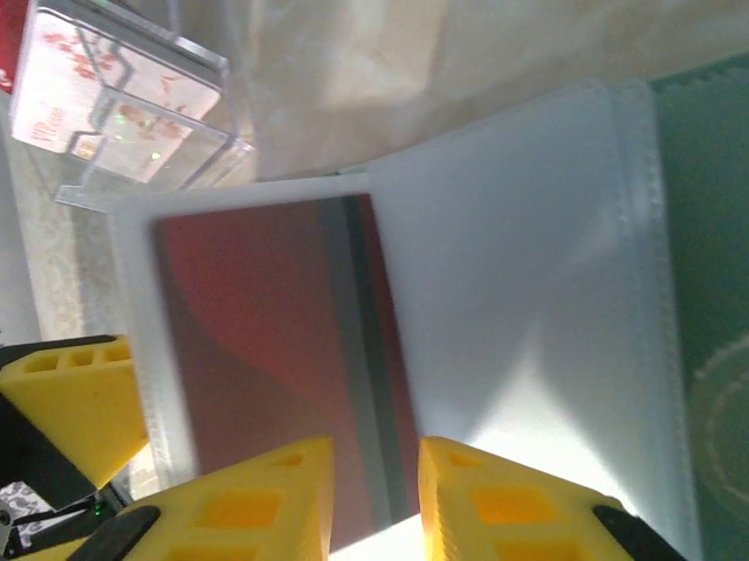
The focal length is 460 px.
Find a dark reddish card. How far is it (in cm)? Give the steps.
Pixel: (276, 291)
Endpoints: (185, 395), (400, 356)
Size in pixels = √((400 - 185)² + (395 - 356)²) = 219 px
True size ≈ 5.2 cm
Depth = focal length · true size / size in pixels = 460 · 5.2 / 219 = 10.9 cm
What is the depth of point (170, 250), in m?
0.090
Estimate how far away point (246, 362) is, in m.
0.097
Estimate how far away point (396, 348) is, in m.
0.119
